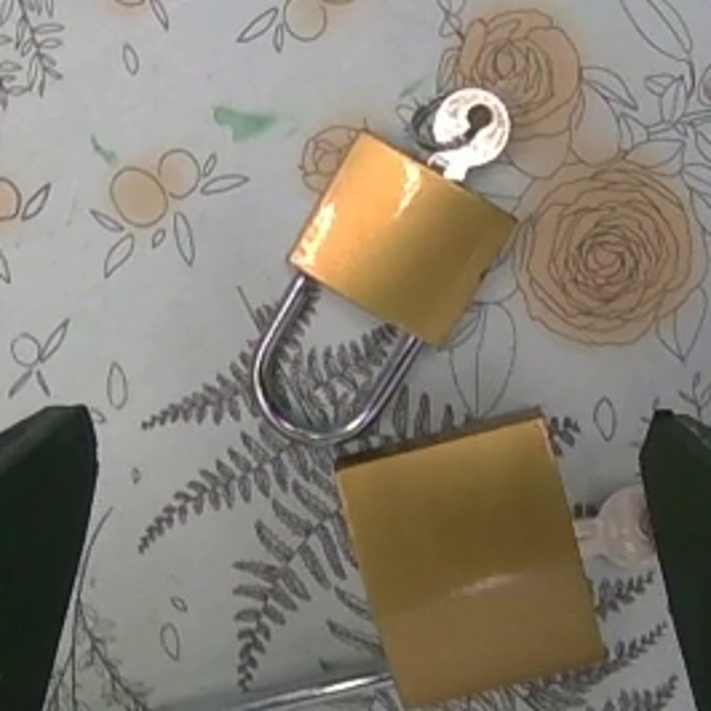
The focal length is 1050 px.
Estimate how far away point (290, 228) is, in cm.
22.1
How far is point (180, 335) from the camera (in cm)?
22.4
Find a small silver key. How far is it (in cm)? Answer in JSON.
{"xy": [463, 126], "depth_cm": 21.0}
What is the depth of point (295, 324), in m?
0.224
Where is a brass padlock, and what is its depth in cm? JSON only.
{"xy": [396, 239], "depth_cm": 20.7}
